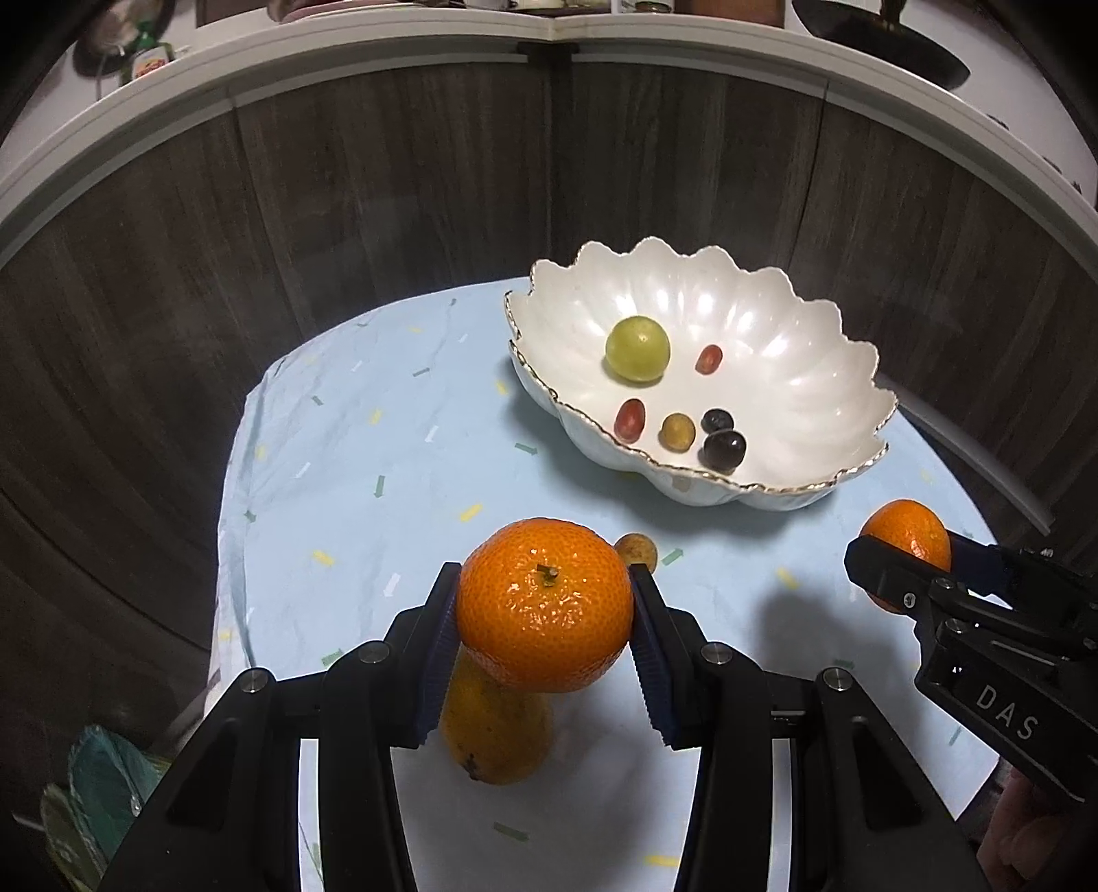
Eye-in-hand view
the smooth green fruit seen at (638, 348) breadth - 4.6 cm
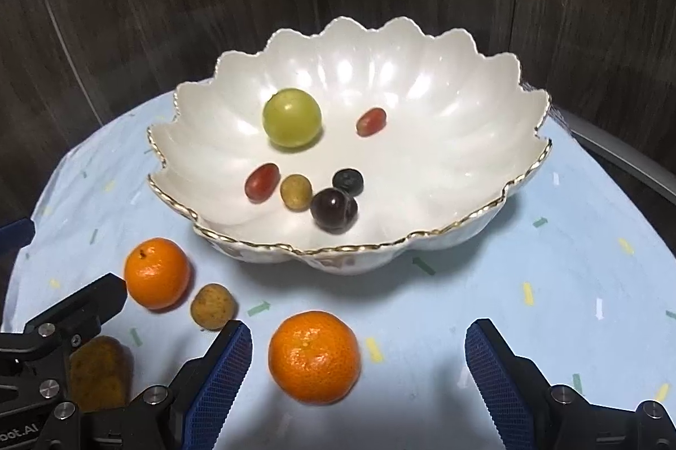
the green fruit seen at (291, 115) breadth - 4.6 cm
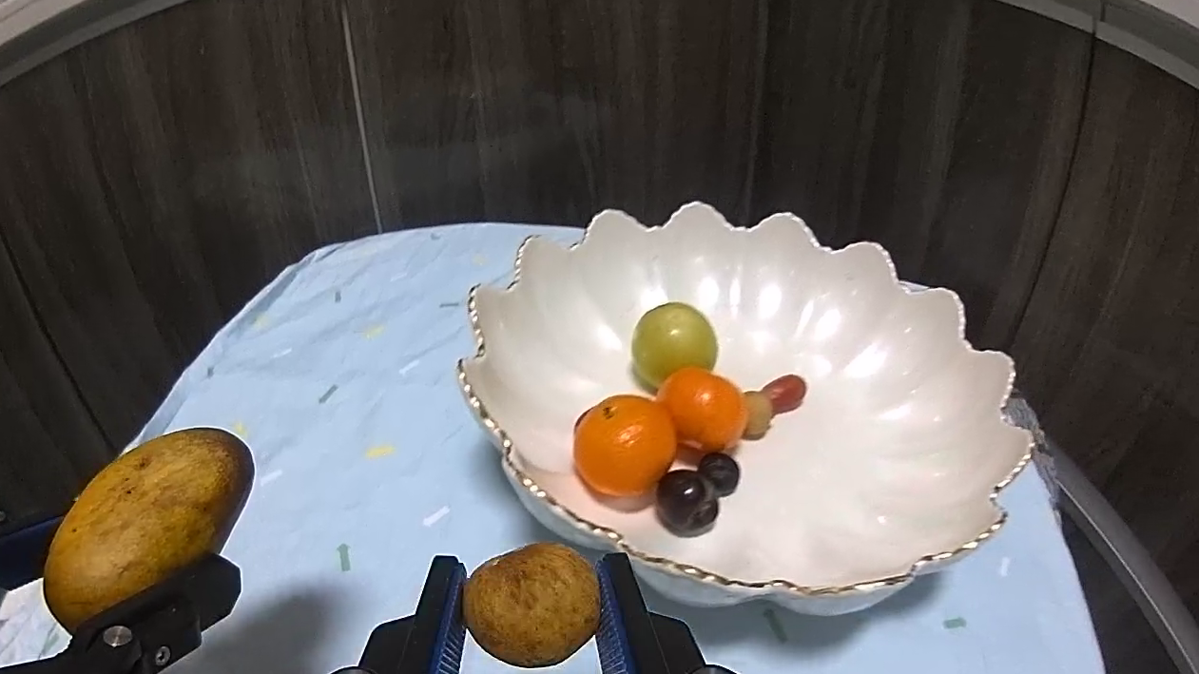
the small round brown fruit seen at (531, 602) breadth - 2.6 cm
